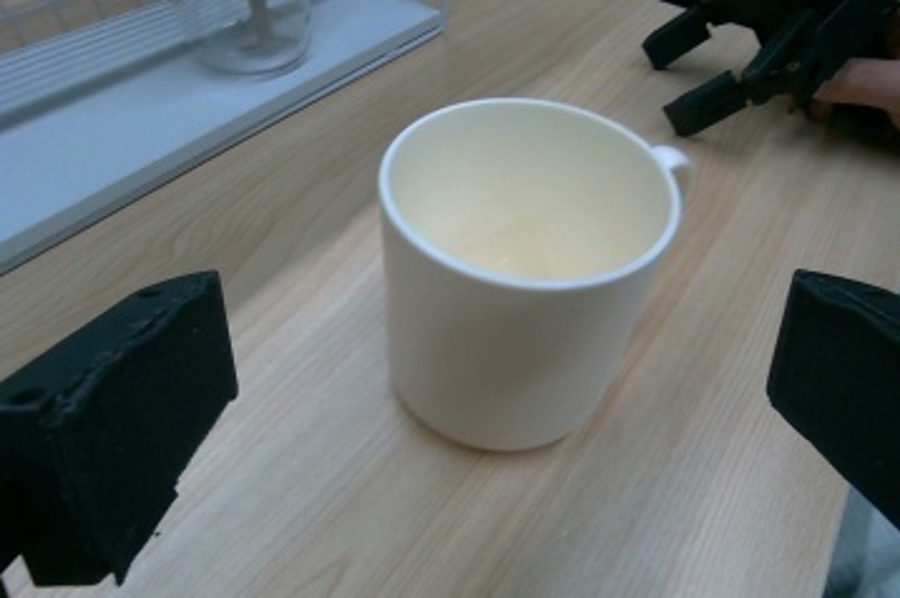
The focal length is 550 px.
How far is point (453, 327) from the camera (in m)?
0.144
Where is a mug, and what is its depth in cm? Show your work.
Position in the image: (531, 194)
Edge pixels: (431, 425), (567, 106)
Size in pixels = √((567 − 431)² + (425 − 106)²) = 347 px
Actual size ≈ 11.3 cm
Distance from the camera = focal length × actual size ÷ size in pixels = 550 × 11.3 ÷ 347 = 17.9 cm
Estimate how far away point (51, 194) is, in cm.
24.5
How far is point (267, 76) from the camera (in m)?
0.313
